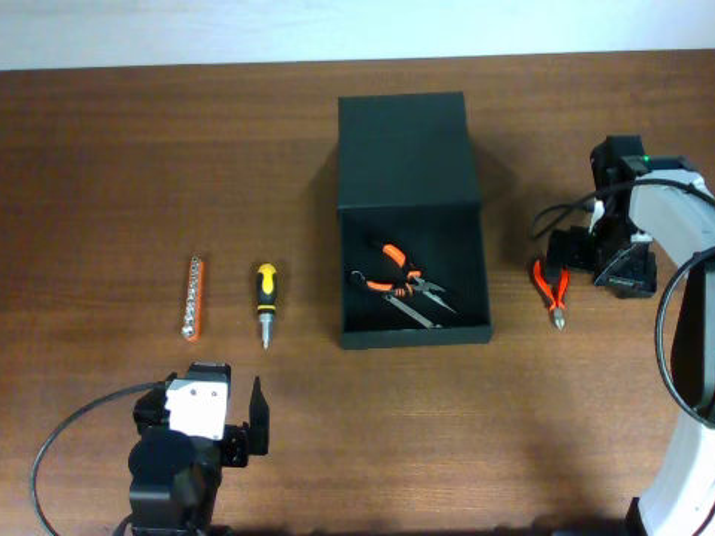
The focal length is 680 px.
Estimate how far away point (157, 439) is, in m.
0.612
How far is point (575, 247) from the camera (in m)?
0.871
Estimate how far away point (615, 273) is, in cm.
85.2
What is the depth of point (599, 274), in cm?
85.4
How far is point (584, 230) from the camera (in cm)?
88.4
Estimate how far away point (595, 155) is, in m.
0.832
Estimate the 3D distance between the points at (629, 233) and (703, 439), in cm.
27.6
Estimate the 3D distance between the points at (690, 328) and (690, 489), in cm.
16.8
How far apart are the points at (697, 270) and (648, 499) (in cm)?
28.0
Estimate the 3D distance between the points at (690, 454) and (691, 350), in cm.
11.4
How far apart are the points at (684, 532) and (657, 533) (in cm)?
2.5
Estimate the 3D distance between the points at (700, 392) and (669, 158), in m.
0.292
